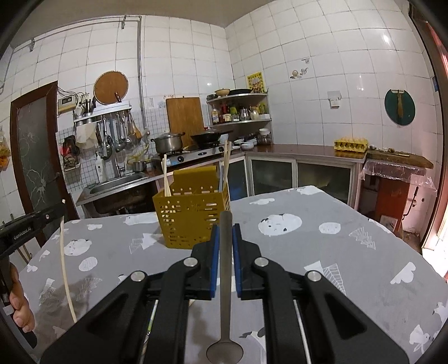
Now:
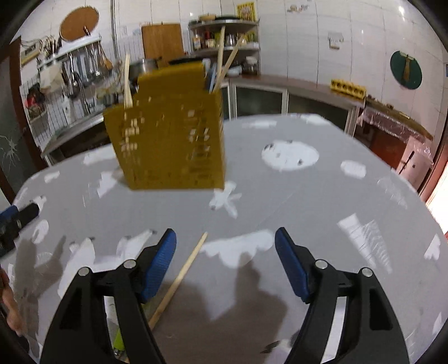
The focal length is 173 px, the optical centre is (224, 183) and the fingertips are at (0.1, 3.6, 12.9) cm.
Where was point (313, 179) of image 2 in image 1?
[292, 240]
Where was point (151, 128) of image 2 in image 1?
[183, 210]
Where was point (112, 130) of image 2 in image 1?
[157, 209]
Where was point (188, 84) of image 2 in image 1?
[205, 181]
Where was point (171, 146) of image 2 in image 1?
[196, 223]
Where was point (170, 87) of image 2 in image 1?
[193, 182]
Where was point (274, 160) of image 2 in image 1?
[266, 229]
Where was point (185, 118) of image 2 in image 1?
[205, 207]
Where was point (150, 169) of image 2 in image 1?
[182, 235]
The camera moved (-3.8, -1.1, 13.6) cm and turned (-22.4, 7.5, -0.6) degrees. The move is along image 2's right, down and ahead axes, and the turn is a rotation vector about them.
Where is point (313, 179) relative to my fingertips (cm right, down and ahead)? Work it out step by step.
Match in image 1: (292, 240)
Lens distortion: small
Corrected for the turn = (292, 240) rotated by (22.4, -7.5, 0.6) degrees = (264, 170)
Parallax in x = 264 - 313 = -49 px
Pixels from centre = 264 - 224 = 40 px
Depth = (focal length * move right - pixels from centre * move ahead) / parallax = (173 * (-3.8) - 40 * 13.6) / (-49) = (-657.4 - 544) / (-49) = -1201.4 / (-49) = 24.5 cm
Right of the camera ~ 13.9 cm
Down from the camera ~ -0.7 cm
From the fingertips = (right, down, depth) - fingertips = (13.9, -0.7, 24.5) - (0.1, 3.6, 12.9) = (13.8, -4.3, 11.6) cm
Between the fingers? no
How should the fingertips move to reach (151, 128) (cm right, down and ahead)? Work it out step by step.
Match in image 1: (183, 210)
Lens distortion: too large to triangulate
Estimated depth ~ 18.5 cm
Right of the camera ~ -8.7 cm
Down from the camera ~ -6.6 cm
From the fingertips = (right, down, depth) - fingertips = (-8.7, -6.6, 18.5) - (0.1, 3.6, 12.9) = (-8.8, -10.2, 5.6) cm
Between the fingers? no
